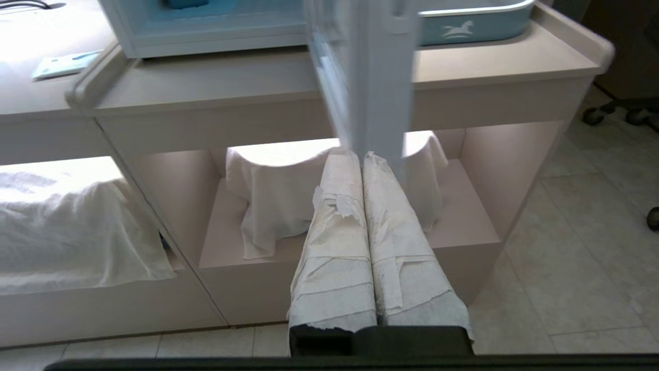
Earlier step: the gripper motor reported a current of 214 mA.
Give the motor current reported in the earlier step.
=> 214 mA
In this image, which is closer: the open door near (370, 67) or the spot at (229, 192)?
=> Should be the open door near (370, 67).
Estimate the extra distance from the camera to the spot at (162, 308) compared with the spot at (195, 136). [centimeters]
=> Estimated 44.0 cm.
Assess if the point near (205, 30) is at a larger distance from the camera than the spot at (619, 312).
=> no
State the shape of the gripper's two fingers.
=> They are long and taper towards their tips.
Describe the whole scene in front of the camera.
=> Two gripper fingers wrapped in pale tape reach towards a white panel that stands out from a pale blue, box-like unit on a light countertop. Below the countertop are open compartments with pale cloths draped inside them. The floor is covered in light tiles, and parts of dark wheeled bases show at the right edge.
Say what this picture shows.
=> A gripper with tape-wrapped fingers is held up to a white panel in front of a light counter with cloth-draped compartments beneath it.
